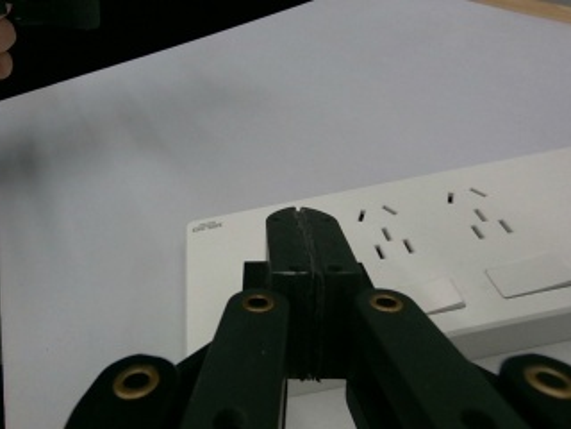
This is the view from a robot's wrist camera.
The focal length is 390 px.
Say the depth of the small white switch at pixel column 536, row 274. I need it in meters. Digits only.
0.148
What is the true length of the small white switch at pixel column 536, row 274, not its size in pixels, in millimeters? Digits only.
30
